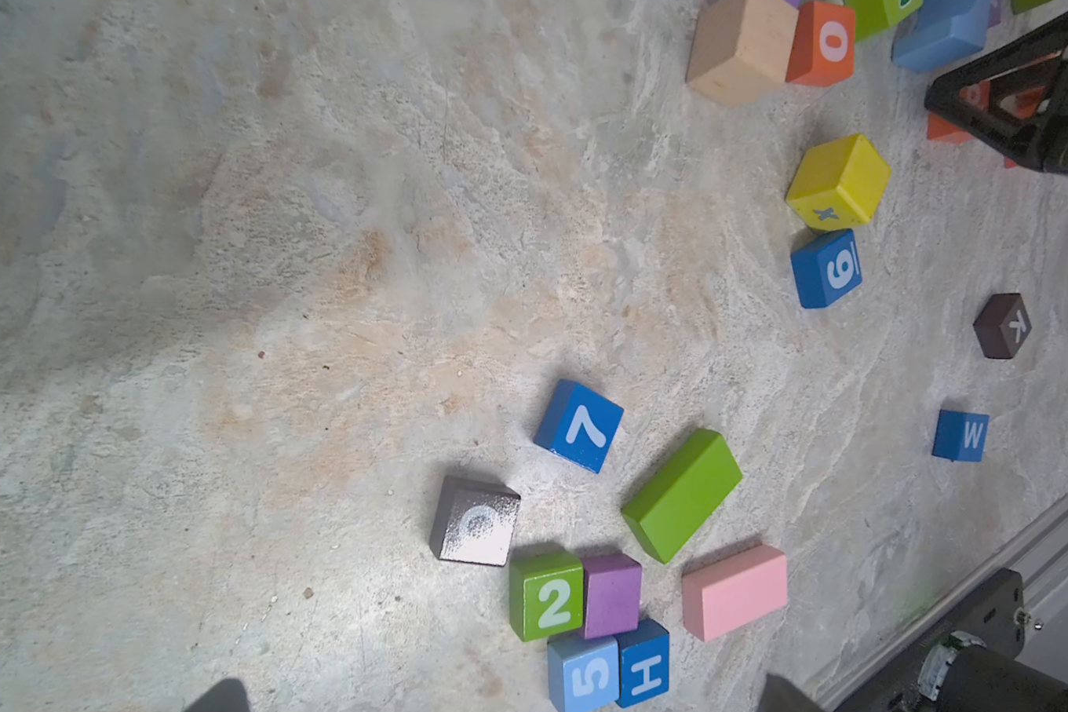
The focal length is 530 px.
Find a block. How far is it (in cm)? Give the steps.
Pixel: (698, 478)
Endpoints: (639, 541), (728, 448)
Size in the image = √((728 − 639)² + (541 − 448)²) = 129 px
Real size ≈ 6.1 cm
Depth = focal length × real size / size in the image = 530 × 6.1 / 129 = 25.1 cm
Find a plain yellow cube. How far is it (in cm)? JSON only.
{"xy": [840, 180], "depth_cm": 24.7}
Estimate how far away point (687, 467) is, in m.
0.249
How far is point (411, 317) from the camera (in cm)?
20.2
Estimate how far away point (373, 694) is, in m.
0.215
